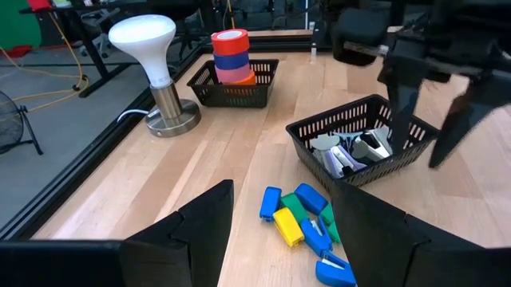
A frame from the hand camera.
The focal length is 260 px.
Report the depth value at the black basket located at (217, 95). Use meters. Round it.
0.48

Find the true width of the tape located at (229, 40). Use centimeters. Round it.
6

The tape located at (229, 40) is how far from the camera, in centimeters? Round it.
43

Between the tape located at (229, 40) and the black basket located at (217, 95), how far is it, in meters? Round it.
0.10

